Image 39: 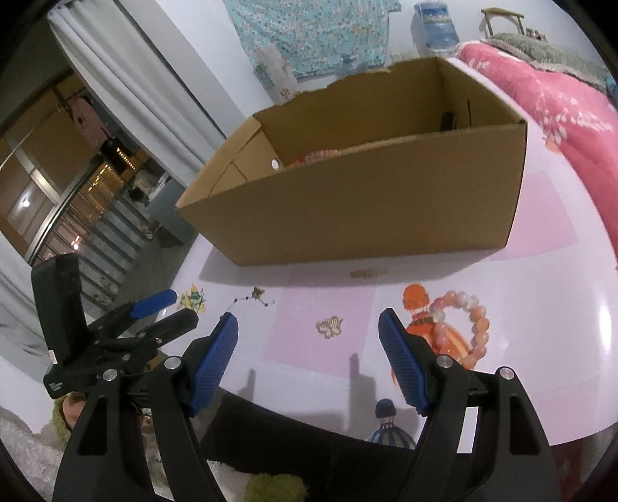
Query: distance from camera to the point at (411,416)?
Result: ~120mm
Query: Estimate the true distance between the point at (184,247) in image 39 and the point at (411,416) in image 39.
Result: ~1694mm
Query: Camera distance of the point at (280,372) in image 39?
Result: ~187mm
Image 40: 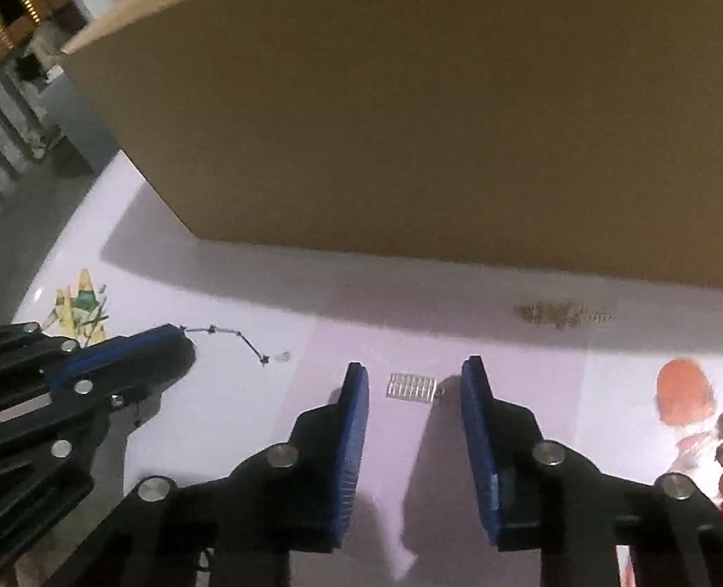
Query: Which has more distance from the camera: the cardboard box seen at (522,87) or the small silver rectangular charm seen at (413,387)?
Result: The small silver rectangular charm
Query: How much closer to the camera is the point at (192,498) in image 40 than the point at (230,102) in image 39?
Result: 1362mm
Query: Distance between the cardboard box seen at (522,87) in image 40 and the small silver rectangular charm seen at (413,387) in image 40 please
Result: ~93mm
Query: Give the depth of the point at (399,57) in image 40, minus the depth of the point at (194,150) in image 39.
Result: -1207mm
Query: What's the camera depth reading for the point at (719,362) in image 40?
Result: ~101mm
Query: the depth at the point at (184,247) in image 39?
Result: ~1527mm
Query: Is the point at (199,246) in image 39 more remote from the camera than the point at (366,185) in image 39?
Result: Yes
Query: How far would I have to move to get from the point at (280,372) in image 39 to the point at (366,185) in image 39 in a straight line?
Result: ~163mm
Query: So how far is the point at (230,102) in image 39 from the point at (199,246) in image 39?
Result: ~1580mm
